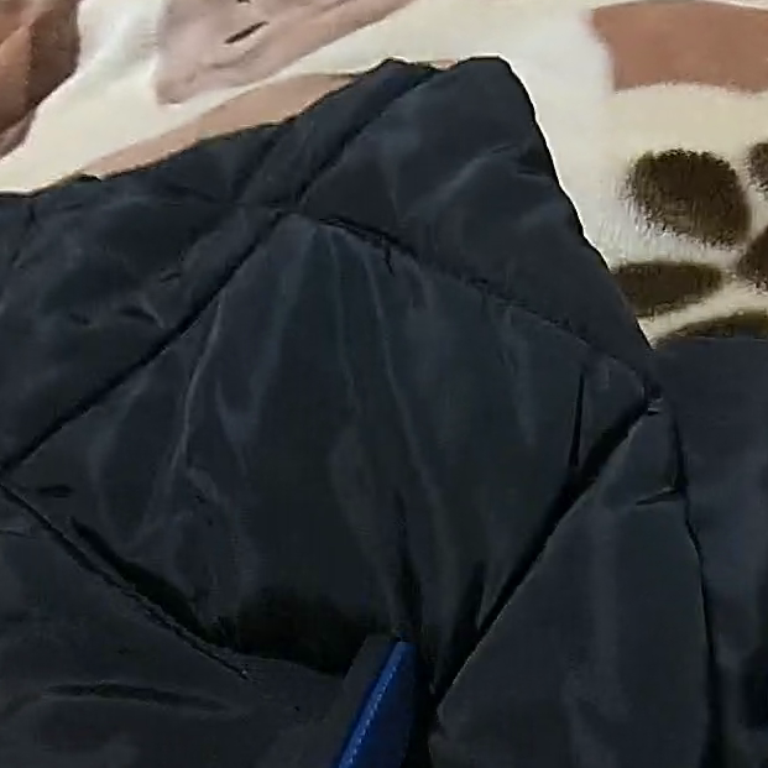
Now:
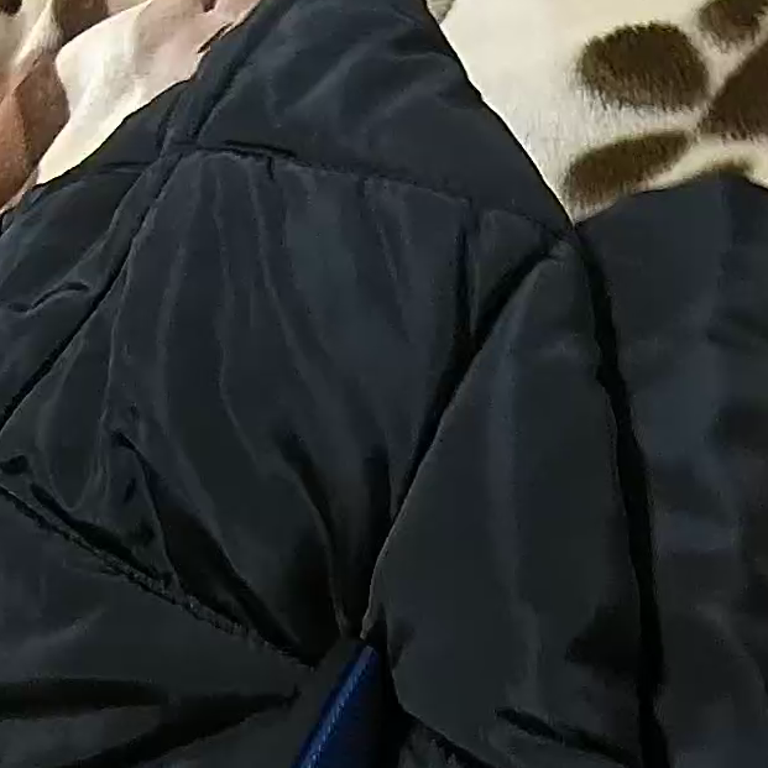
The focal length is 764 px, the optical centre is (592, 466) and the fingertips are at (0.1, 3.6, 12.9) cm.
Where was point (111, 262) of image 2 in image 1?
[188, 303]
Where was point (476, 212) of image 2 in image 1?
[593, 356]
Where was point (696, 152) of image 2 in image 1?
[730, 292]
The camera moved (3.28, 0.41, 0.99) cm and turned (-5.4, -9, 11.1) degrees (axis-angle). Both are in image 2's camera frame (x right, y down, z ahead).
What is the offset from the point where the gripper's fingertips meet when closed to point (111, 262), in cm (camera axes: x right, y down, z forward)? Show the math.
Match in image 1: (188, 303)
Lens distortion: too large to triangulate
Depth ≈ 15.9 cm
Right of the camera ≈ -12.1 cm
Down from the camera ≈ -5.1 cm
From the fingertips = (right, down, depth) - fingertips = (-12.1, -5.1, 15.9) - (0.1, 3.6, 12.9) = (-12.2, -8.7, 3.0) cm
Between the fingers? no
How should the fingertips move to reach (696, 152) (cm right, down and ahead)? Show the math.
Match in image 1: (730, 292)
Lens distortion: noticeable, but triangulation still works here
With the camera's turn undone = (730, 292) rotated by (5.4, 9, -11.1) degrees = (817, 169)
Parallax in x = 817 - 696 = 121 px
Pixels from centre = 817 - 592 = 225 px
Depth = (focal length × move right - pixels from centre × move ahead) / parallax = (764 × 3.28 - 225 × 0.99) / 121 = (2505.92 - 222.75) / 121 = 2283.17 / 121 = 18.9 cm
Right of the camera ≈ 2.8 cm
Down from the camera ≈ -8.3 cm
From the fingertips = (right, down, depth) - fingertips = (2.8, -8.3, 18.9) - (0.1, 3.6, 12.9) = (2.7, -11.9, 6.0) cm
Between the fingers? no
